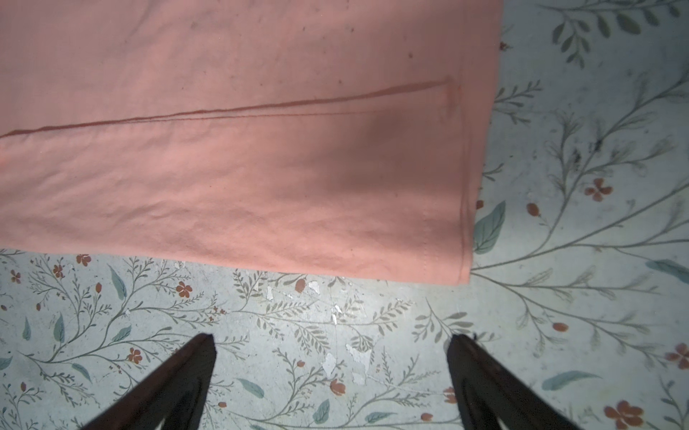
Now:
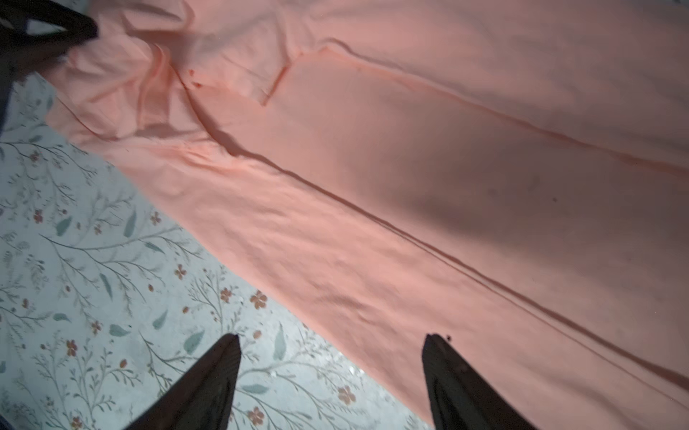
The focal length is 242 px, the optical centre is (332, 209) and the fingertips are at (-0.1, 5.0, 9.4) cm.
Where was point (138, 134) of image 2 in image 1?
out of view
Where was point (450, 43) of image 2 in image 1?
out of view
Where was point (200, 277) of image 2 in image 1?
[32, 270]
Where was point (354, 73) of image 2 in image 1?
out of view
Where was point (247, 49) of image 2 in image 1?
out of view
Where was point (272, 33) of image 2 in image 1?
out of view
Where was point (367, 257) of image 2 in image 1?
[138, 160]
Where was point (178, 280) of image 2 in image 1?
[18, 284]
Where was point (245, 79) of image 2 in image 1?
out of view
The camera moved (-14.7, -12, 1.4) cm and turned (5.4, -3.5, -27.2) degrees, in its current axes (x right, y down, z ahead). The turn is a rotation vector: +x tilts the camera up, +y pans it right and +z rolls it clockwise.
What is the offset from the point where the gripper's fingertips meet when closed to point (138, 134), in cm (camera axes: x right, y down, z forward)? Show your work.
Match in image 1: out of view, so can't triangulate
Depth by eye: about 23.2 cm
Right of the camera: about -18.6 cm
Down from the camera: about -6.7 cm
From the fingertips = (right, down, depth) - fingertips = (-18.6, -6.7, 23.2) - (-0.1, 5.0, 9.4) = (-18.5, -11.7, 13.8) cm
Between the fingers? no
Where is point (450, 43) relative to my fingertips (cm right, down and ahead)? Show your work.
Match in image 1: out of view, so can't triangulate
Depth by eye: about 19.0 cm
Right of the camera: about 9.3 cm
Down from the camera: about -12.3 cm
From the fingertips = (right, down, depth) - fingertips = (9.3, -12.3, 19.0) - (-0.1, 5.0, 9.4) = (9.4, -17.3, 9.6) cm
Between the fingers? no
